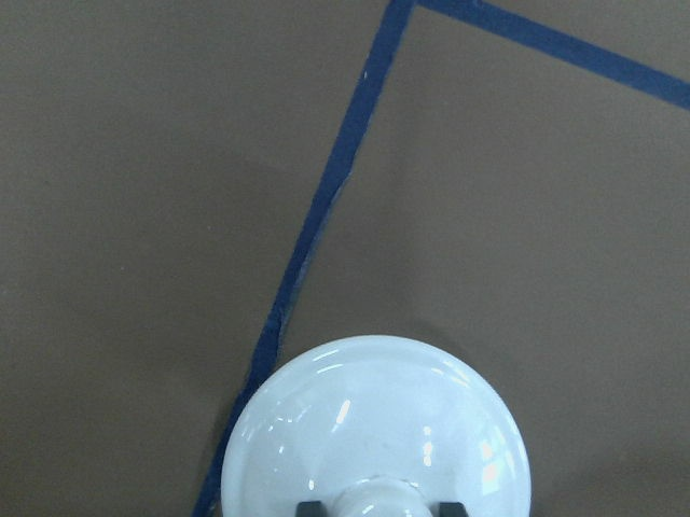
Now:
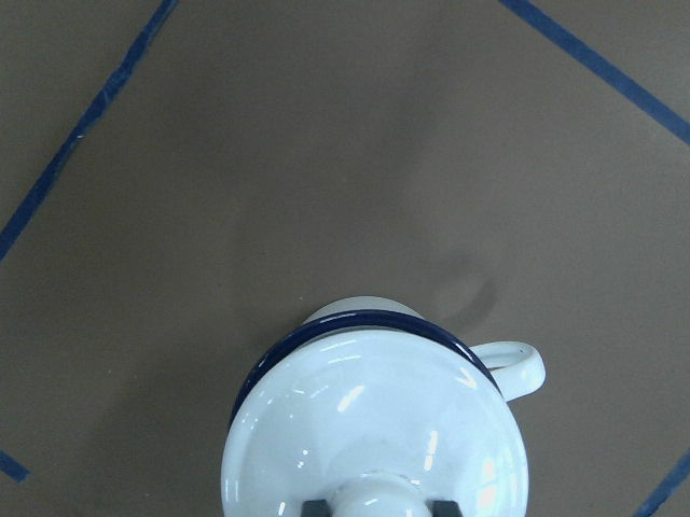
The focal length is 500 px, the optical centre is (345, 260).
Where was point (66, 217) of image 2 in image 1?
out of view
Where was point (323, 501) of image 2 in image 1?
moved
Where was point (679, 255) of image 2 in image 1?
out of view
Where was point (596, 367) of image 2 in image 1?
out of view
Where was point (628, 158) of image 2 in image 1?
out of view
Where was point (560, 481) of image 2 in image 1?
out of view
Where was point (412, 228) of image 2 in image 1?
out of view
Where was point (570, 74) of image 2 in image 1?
out of view
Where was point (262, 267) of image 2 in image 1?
out of view
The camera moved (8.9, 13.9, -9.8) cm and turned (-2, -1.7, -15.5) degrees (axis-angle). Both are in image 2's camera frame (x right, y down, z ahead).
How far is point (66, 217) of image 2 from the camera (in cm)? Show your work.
Match in image 1: out of view, so can't triangulate
Depth by eye ~ 29.0 cm
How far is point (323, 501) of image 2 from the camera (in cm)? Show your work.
Match in image 1: it moved, so can't triangulate
Depth by eye ~ 14.9 cm
